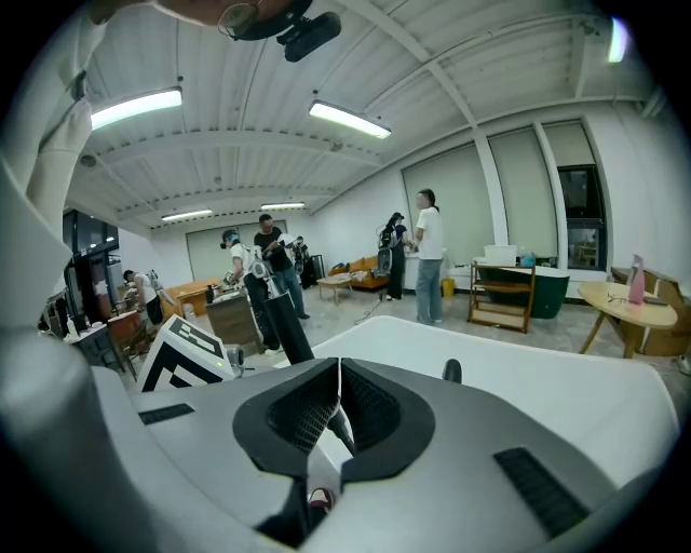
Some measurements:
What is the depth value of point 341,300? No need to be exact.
3.3 m

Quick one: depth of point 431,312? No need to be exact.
1.8 m

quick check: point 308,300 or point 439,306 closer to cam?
point 439,306

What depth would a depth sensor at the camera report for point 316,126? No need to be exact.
1.8 m

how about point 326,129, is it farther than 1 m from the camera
yes

